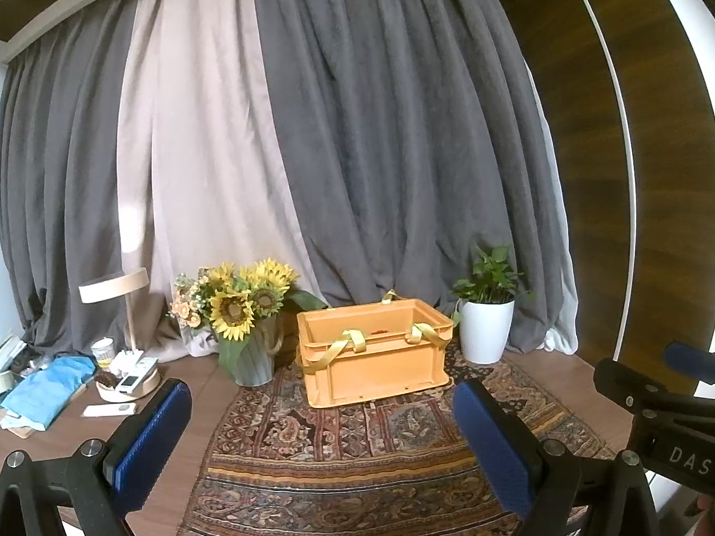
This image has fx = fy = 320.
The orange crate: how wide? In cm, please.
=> Looks like 28.6 cm.
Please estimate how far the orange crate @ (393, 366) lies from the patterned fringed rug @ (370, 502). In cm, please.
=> 28.3 cm
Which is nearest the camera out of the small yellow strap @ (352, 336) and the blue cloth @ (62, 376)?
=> The small yellow strap sits closer.
